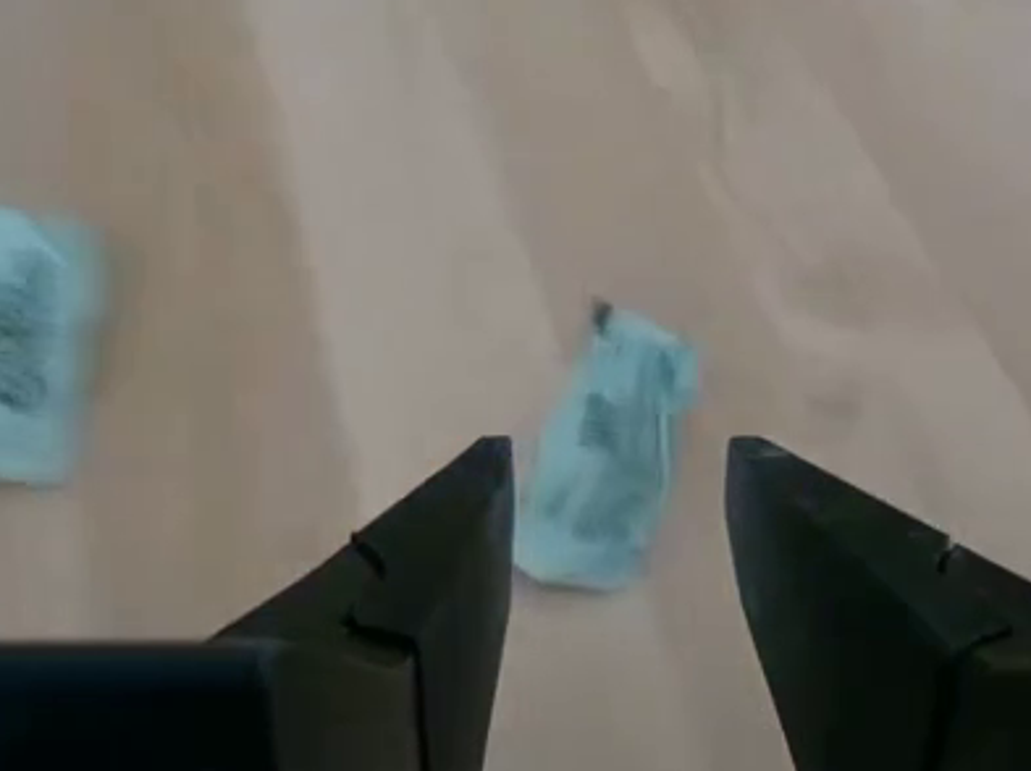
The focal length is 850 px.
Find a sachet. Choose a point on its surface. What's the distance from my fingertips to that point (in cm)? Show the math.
Where the fingertips would meet: pixel (619, 469), depth ≈ 10.9 cm
Sachet: pixel (609, 457), depth ≈ 16.6 cm
Forward = object depth - fingertip depth = 16.6 - 10.9 = 5.7 cm
Right of the fingertips ≈ 0.4 cm
Down from the fingertips ≈ 0.7 cm
Straight-line distance = √(forward² + right² + down²) = √(5.7² + 0.4² + 0.7²) = 5.8 cm
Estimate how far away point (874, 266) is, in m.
0.200
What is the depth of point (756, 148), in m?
0.215
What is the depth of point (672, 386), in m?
0.177
